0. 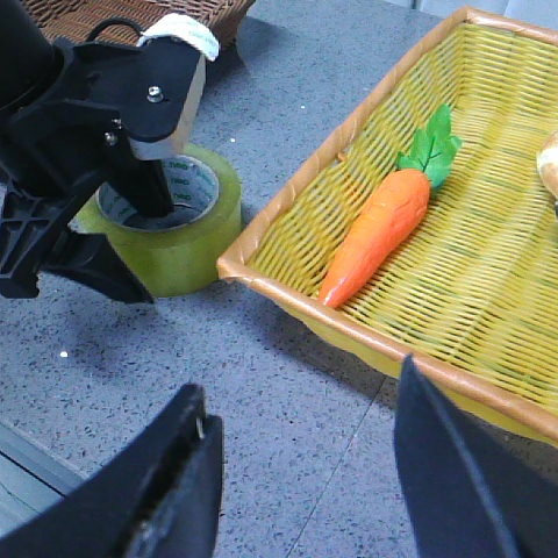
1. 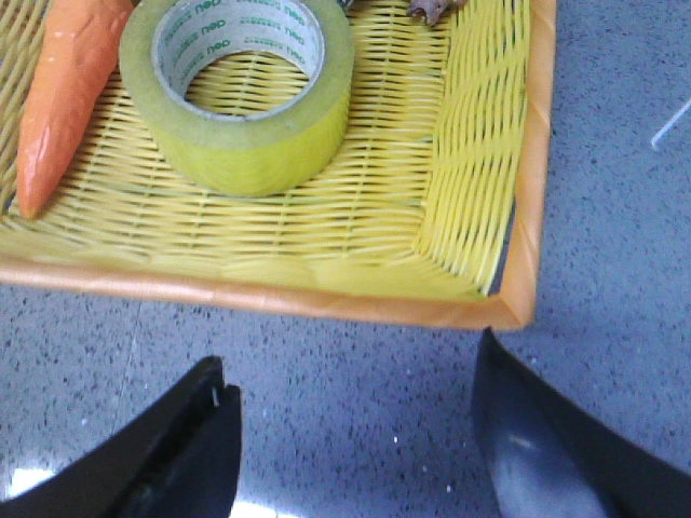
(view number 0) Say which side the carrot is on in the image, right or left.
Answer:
right
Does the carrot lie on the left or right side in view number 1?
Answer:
left
